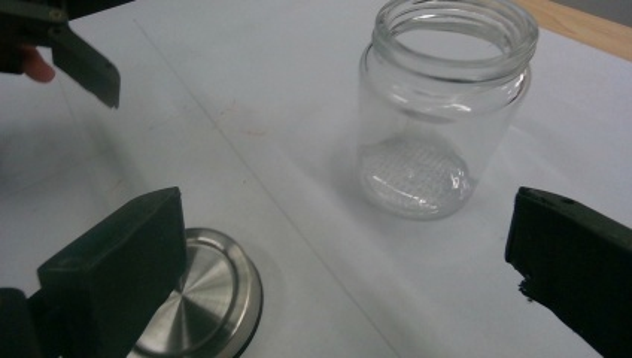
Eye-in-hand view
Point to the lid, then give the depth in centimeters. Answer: (201, 297), 15.3 centimeters
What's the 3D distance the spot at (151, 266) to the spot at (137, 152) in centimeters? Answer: 19.9 centimeters or so.
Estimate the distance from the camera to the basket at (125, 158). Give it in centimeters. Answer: The camera can't see the basket from here.
